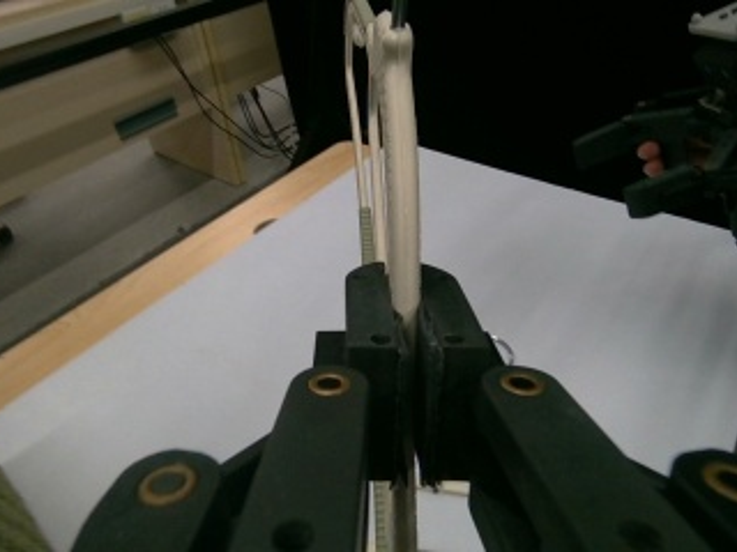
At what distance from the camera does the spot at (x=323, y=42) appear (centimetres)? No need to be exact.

~141 cm

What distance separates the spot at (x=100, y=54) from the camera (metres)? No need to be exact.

~1.03 m

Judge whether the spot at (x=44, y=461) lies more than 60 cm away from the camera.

No

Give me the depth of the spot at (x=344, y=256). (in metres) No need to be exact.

~0.56 m

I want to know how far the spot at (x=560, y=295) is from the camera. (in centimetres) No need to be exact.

~49 cm

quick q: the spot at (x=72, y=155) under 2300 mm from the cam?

Yes

